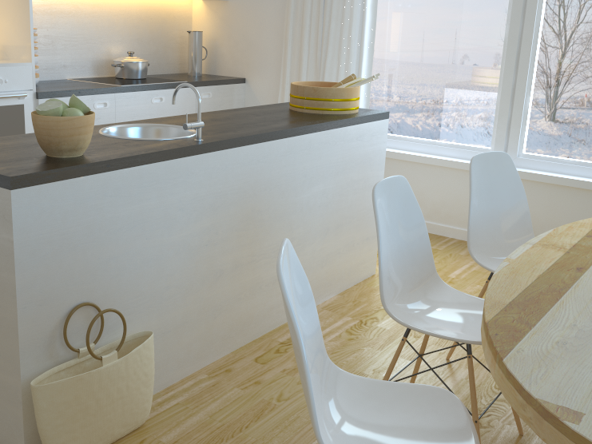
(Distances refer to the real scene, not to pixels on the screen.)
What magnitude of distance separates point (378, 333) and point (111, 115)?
2349 millimetres

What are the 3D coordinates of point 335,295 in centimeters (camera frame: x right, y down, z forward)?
(21, 39, 381)

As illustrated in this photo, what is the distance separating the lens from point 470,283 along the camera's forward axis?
4121 mm

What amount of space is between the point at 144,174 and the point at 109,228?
229 millimetres

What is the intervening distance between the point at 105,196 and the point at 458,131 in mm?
3165

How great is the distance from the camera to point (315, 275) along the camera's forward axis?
3.59 m

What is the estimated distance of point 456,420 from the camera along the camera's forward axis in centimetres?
180

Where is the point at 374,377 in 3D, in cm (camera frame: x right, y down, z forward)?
(32, 64, 297)

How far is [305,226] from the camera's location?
3414 millimetres

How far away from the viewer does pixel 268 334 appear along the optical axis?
10.8 feet

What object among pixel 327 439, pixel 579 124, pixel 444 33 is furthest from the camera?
pixel 444 33

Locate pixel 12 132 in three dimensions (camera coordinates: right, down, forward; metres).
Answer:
(-1.65, -0.52, 4.01)

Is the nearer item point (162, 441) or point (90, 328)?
point (90, 328)

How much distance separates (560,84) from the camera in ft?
14.7

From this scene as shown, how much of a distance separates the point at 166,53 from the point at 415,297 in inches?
152

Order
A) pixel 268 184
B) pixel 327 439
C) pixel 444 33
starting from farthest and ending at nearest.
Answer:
1. pixel 444 33
2. pixel 268 184
3. pixel 327 439

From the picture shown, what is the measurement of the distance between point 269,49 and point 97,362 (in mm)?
3637

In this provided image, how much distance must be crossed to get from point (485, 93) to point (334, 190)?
1716 mm

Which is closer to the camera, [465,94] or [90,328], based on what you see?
[90,328]

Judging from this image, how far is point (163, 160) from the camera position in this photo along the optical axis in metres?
2.50

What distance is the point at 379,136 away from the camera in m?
3.88

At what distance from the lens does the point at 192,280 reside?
109 inches

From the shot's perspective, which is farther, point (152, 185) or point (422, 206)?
point (422, 206)
